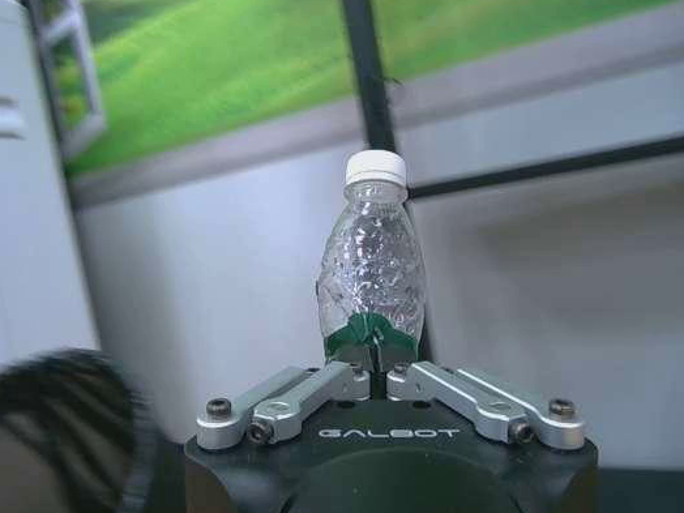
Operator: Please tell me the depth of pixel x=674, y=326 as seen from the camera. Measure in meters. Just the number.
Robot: 0.79
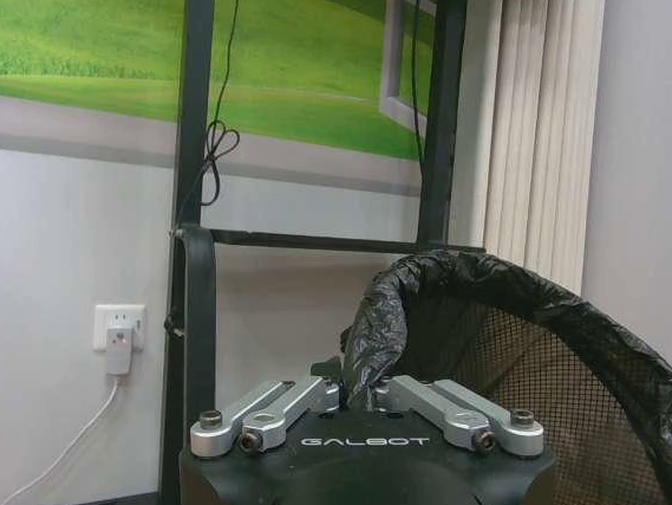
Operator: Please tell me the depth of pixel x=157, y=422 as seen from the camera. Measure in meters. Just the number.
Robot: 0.89
